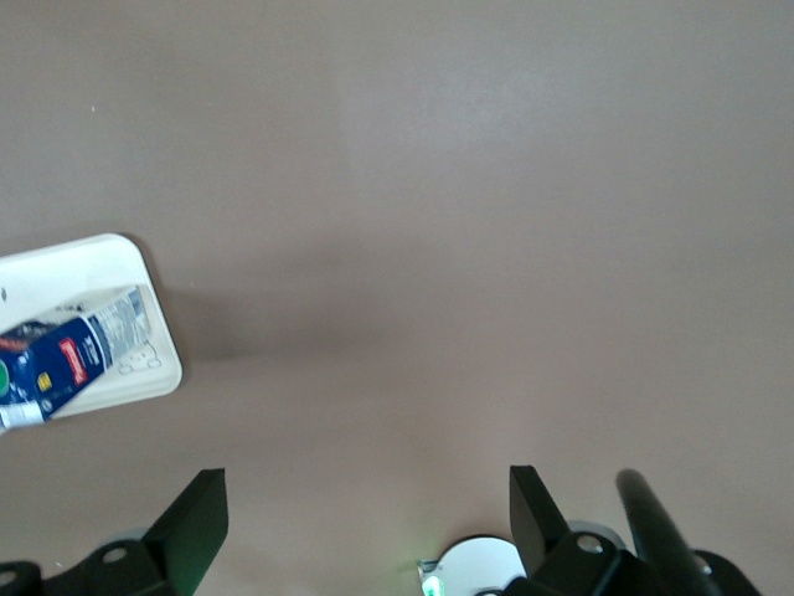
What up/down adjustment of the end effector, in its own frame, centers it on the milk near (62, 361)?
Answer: 1.4 inches down
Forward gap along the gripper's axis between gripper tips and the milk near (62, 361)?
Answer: 12.0 inches
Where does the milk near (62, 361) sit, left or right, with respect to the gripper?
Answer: Left
